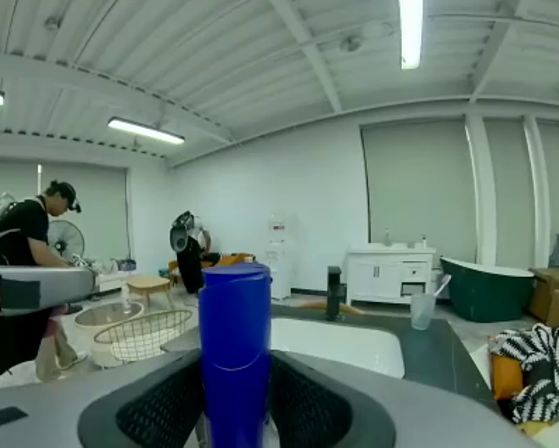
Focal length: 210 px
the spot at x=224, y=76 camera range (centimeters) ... 219.4
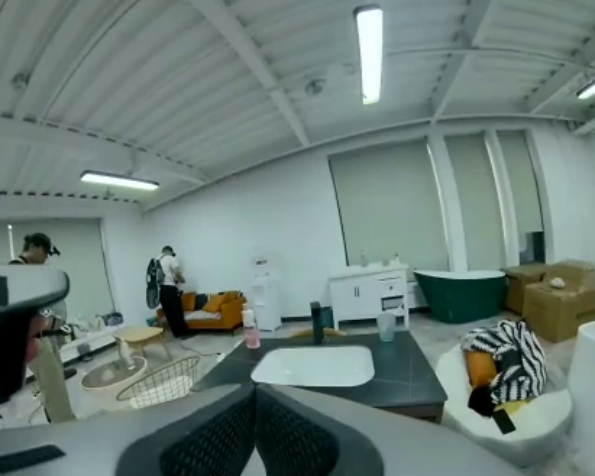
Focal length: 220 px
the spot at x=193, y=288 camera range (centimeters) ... 394.8
